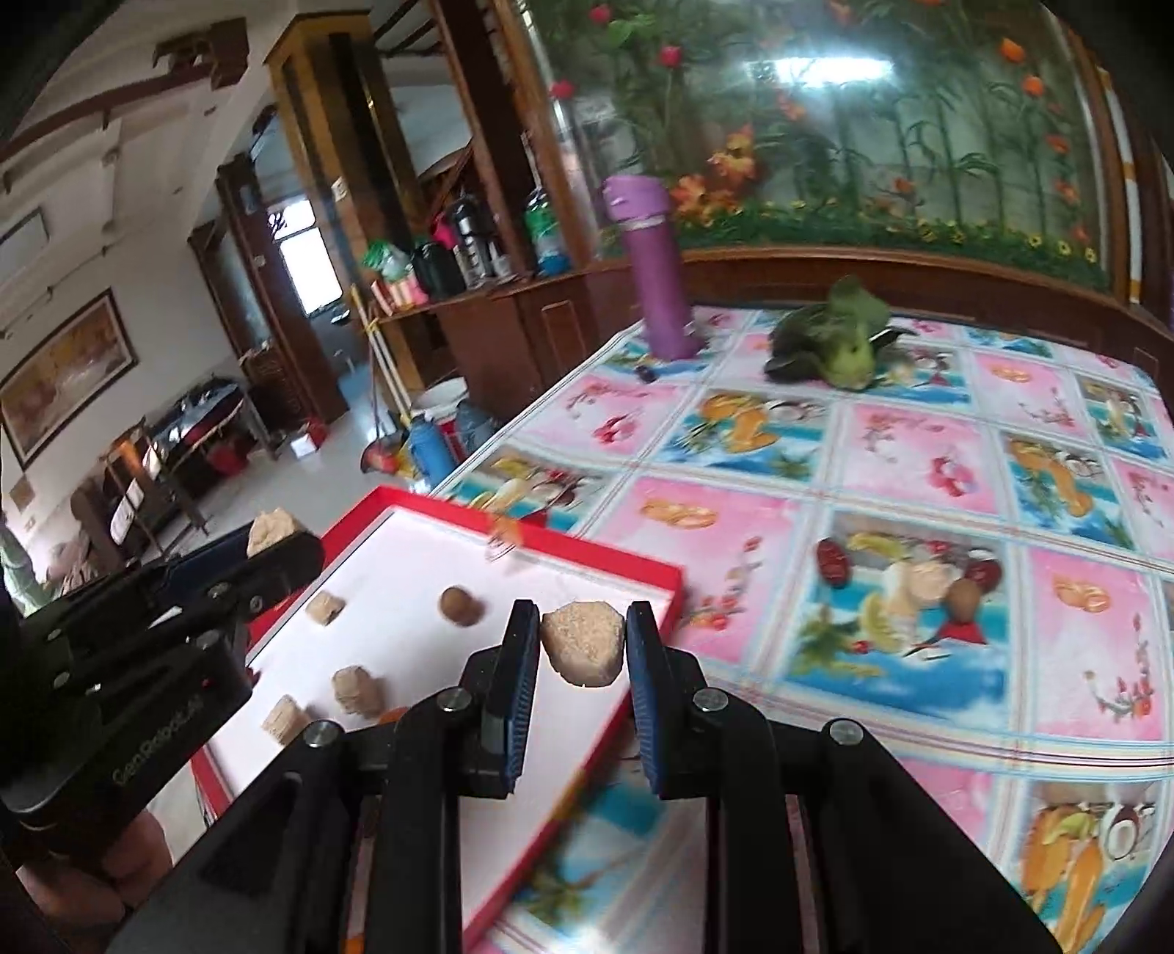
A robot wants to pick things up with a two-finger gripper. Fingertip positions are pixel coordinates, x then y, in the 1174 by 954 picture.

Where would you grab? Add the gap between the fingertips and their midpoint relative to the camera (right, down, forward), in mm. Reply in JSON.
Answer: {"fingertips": [[418, 608], [507, 626]], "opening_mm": 65, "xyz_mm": [-71, 70, 250]}

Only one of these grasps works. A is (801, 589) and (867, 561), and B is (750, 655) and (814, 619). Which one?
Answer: A

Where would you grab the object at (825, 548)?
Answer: [[801, 582], [856, 556]]

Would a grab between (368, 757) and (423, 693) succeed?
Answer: No

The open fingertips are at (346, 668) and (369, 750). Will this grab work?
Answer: Yes

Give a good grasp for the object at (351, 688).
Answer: [[341, 729], [392, 670]]

